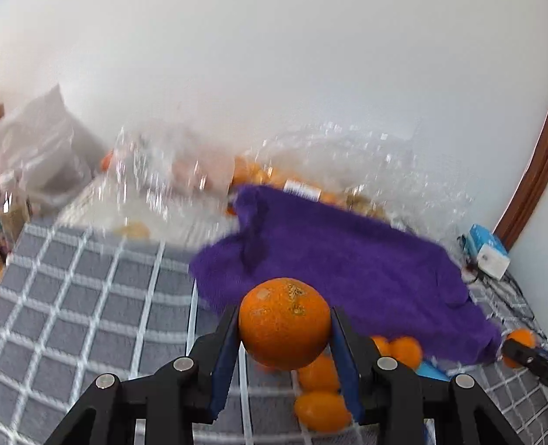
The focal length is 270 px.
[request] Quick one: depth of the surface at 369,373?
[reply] about 2.6 inches
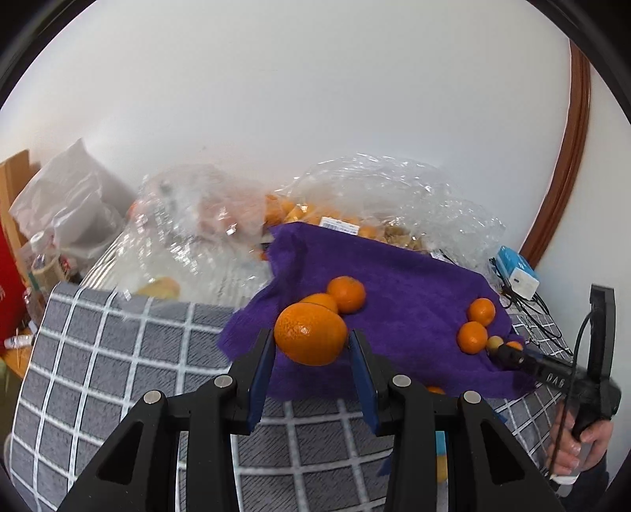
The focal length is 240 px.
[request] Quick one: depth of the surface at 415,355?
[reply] about 8.9 inches
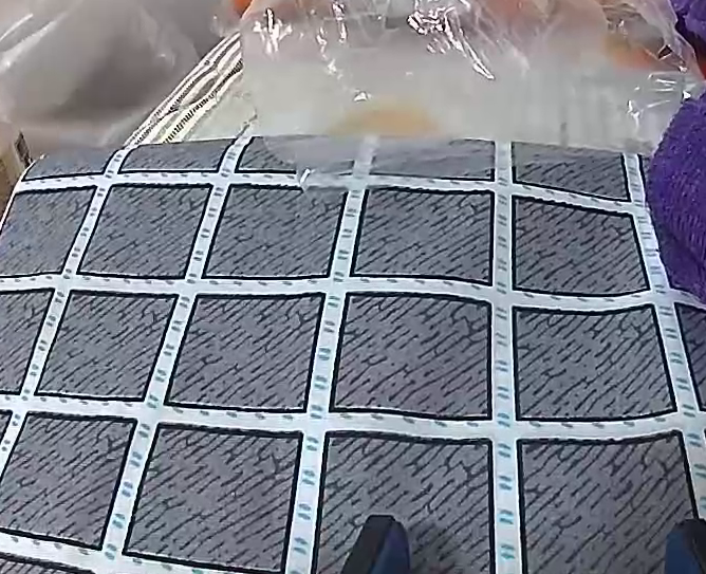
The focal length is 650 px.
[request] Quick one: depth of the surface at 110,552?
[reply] about 5.0 inches
